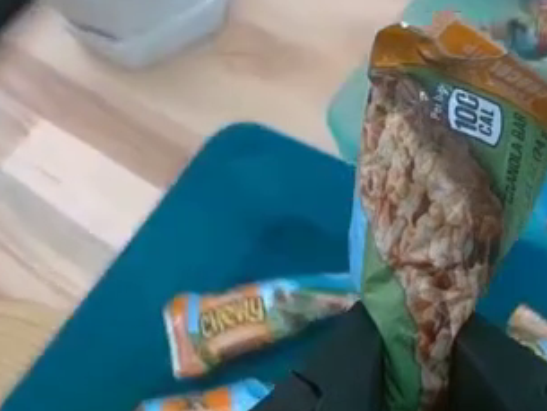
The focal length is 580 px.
[request] Depth to the tan-brown bar at pixel column 445, row 185, please. Use cm. Answer in a sentence.
[reply] It's about 8.6 centimetres away.
[request] Find the distance between the surface at column 135, row 192 and the camera. Use cm. Answer in a sentence.
[reply] It's 36.8 centimetres away.
[request] what depth is the surface at column 293, row 8 at
Use cm. Tell me briefly.
[reply] 41.0 centimetres from the camera.
